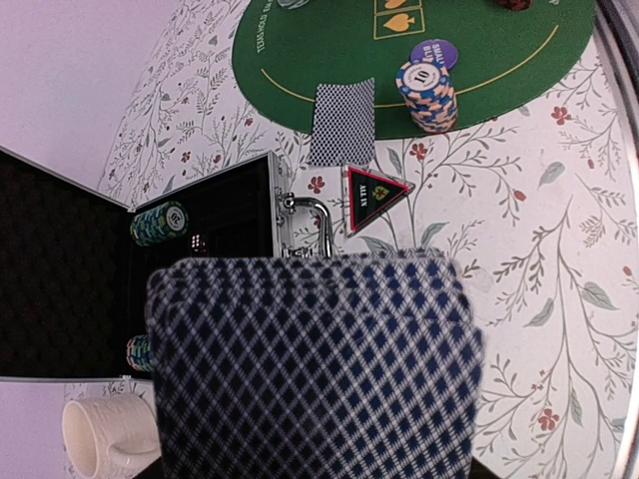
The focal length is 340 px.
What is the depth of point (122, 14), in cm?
48.8
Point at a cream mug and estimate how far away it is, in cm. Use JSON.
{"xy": [112, 441], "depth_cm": 25.7}
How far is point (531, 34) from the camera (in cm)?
24.5
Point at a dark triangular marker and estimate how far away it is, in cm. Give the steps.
Pixel: (373, 192)
Endpoints: (349, 201), (407, 194)
Size in the image = √((407 - 349)² + (201 - 194)²) = 58 px
True size ≈ 4.9 cm
Distance from the camera = focal length · true size / size in the image = 340 · 4.9 / 58 = 28.7 cm
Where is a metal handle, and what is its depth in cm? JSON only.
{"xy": [292, 202], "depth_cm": 28.4}
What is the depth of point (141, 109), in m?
0.505
